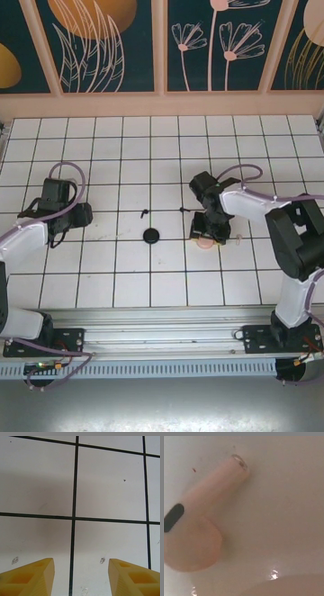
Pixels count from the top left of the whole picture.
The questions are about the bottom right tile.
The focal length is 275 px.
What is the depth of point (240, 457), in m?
0.066
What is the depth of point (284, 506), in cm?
7.0
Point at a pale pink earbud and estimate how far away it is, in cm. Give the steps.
Location: (194, 531)
Edge pixels: (178, 571), (213, 470)
Apparent span = sqrt((213 - 178)^2 + (571 - 470)^2) = 107 px
Actual span: about 2.7 cm
Distance = focal length * actual span / apparent span = 275 * 2.7 / 107 = 6.9 cm
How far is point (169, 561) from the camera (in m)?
0.069
